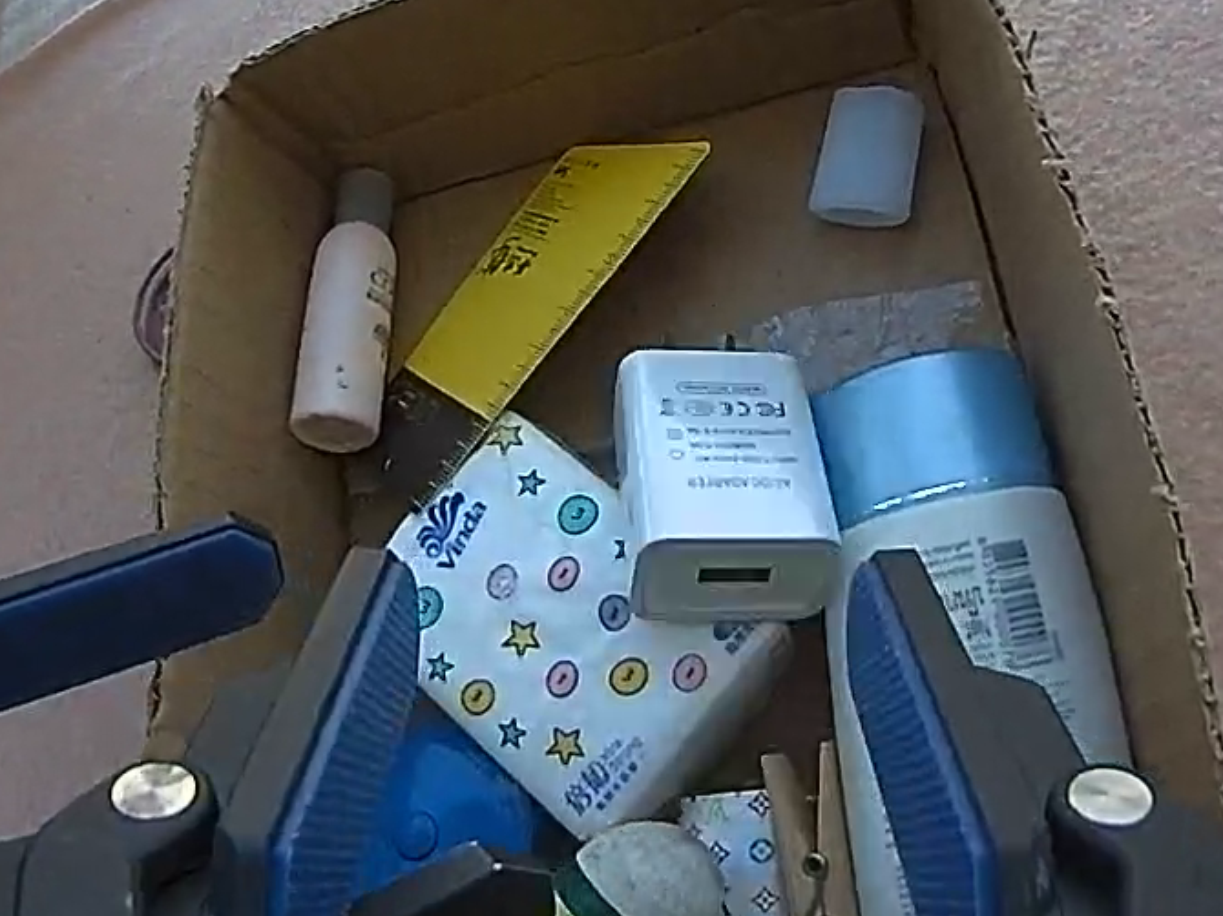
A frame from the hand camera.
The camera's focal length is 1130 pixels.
Can I get the width of the white charger at 729,500?
Answer:
Around 35 mm across.
How far does the white charger at 729,500 sit from the cardboard box at 718,13?
Answer:
I get 116 mm.
Guess the length of the white charger at 729,500.
Answer:
Somewhere around 50 mm.
